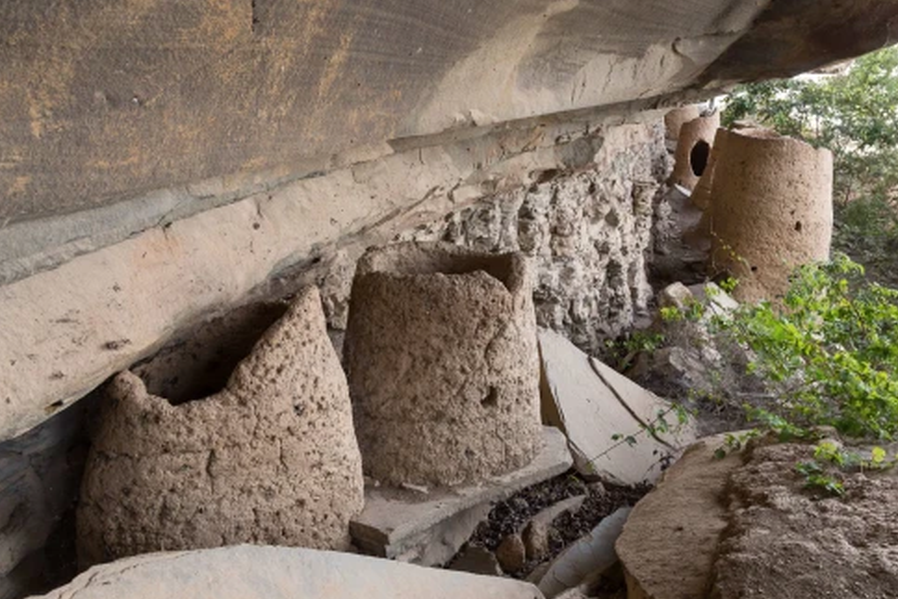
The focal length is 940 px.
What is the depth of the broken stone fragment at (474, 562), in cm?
268.2
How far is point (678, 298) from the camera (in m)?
4.980
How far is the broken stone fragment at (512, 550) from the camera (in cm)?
275.6
